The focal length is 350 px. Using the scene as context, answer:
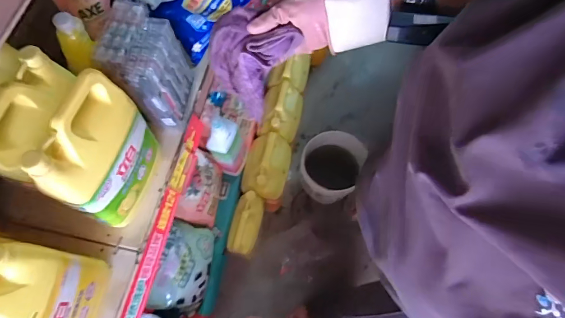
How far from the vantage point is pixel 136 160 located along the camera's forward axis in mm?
594

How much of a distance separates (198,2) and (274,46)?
44.3 centimetres

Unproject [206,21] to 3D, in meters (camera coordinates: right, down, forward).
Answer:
(-0.170, -0.305, 0.790)

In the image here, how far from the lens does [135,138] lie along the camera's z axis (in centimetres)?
58.2

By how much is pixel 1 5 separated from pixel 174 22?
484mm

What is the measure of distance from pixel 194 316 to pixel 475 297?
91.2cm

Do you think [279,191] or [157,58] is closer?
[157,58]

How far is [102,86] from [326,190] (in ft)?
2.46

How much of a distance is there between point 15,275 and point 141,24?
421 mm

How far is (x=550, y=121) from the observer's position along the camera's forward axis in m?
0.17

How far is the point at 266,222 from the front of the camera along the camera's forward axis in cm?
119.7

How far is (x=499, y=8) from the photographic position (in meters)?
0.21

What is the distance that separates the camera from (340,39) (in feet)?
1.52

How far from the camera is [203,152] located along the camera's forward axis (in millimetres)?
1035

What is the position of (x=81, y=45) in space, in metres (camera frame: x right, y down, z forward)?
(-0.327, -0.185, 0.578)

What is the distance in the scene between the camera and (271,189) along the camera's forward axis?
1059mm

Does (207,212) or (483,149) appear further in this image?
(207,212)

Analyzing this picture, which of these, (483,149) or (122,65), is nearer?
(483,149)

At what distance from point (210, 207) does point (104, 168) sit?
0.49m

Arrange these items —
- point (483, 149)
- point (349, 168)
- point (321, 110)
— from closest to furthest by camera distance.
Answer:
point (483, 149)
point (349, 168)
point (321, 110)

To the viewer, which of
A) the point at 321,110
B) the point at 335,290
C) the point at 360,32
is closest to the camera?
the point at 360,32

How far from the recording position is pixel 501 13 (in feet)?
0.69

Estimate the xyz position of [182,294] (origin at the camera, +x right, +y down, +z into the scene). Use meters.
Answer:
(-0.247, 0.334, 0.872)
